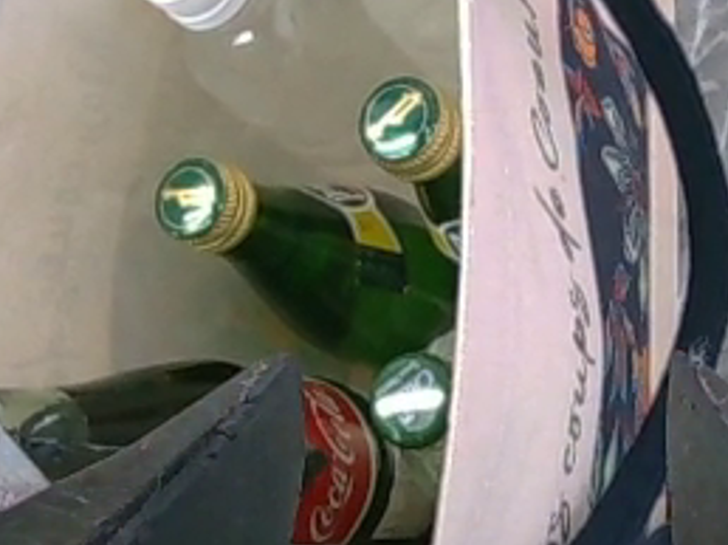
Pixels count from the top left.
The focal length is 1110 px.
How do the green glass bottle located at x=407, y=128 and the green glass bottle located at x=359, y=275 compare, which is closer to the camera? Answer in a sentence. Of the green glass bottle located at x=407, y=128 and the green glass bottle located at x=359, y=275, nearest the camera position is the green glass bottle located at x=407, y=128.
